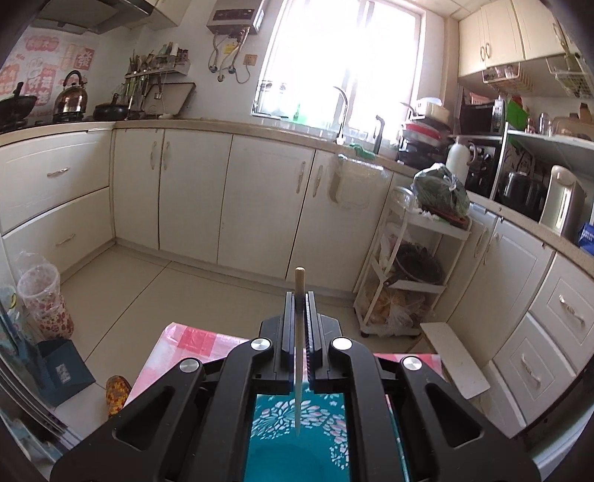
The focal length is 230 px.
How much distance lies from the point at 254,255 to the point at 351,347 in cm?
108.5

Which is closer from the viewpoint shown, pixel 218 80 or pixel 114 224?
pixel 114 224

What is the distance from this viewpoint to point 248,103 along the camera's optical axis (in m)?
1.308

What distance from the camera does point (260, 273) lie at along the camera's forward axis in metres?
1.176

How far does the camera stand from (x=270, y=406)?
14.4 centimetres

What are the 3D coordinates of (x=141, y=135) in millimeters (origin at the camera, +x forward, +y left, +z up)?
(880, 790, 537)

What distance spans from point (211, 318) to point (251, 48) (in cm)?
166.5

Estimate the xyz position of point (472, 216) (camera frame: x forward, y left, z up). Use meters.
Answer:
(0.801, -0.787, 0.109)

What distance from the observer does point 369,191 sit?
0.873 meters

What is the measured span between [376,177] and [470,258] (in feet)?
1.798

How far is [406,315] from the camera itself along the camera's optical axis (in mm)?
900

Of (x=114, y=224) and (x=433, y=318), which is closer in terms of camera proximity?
(x=433, y=318)

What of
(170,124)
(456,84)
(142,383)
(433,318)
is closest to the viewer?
(142,383)

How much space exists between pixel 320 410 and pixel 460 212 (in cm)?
88.6

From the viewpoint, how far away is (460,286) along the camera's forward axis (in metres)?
0.813

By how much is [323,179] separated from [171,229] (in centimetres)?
82.1

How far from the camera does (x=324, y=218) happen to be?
1040 mm

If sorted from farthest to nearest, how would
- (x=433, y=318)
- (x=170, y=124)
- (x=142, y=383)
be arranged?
(x=433, y=318) > (x=170, y=124) > (x=142, y=383)

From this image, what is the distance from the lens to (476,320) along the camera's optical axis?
66.9 centimetres

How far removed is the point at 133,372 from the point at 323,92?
1.811 metres

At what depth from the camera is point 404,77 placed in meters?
1.224

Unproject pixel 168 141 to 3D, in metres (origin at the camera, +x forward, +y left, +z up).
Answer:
(0.903, 0.614, 0.479)
